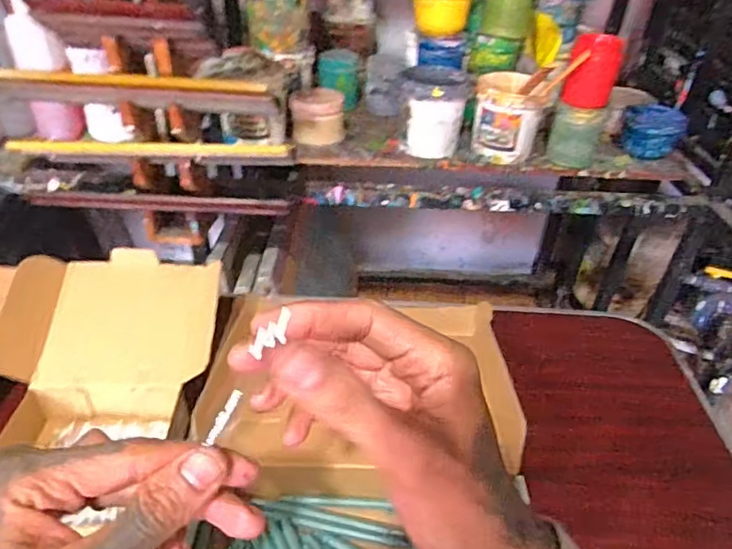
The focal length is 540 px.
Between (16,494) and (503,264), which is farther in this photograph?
(503,264)

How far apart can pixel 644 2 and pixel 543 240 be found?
68.7cm

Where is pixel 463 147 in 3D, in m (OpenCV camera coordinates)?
(0.187, -0.237, 1.024)

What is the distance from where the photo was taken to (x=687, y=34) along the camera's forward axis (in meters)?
1.030

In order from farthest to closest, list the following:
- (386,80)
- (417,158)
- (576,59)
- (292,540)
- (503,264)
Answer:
(503,264)
(386,80)
(417,158)
(576,59)
(292,540)

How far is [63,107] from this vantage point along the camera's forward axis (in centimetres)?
91.5

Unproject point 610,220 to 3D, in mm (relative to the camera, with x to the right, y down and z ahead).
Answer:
(584, -125, 1273)

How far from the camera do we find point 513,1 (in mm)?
981

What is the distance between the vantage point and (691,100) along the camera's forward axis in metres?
0.965

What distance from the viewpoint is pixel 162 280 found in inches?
24.46

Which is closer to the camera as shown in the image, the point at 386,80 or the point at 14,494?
the point at 14,494

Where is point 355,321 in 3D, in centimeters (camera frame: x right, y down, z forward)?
(-0.4, 2.1, 23.1)

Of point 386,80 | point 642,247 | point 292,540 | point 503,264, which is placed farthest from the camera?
point 503,264

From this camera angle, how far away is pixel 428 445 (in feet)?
0.642

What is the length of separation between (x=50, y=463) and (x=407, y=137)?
0.843 meters

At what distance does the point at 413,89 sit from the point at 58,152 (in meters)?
0.544

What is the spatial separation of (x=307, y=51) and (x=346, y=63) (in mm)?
94

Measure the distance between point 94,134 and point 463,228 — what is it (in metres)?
1.043

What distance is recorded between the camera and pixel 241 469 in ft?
0.748

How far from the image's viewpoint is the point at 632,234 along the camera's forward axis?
1.213 metres

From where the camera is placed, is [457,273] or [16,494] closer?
[16,494]

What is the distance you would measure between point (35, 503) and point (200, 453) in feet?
0.192

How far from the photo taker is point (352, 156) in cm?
95.7
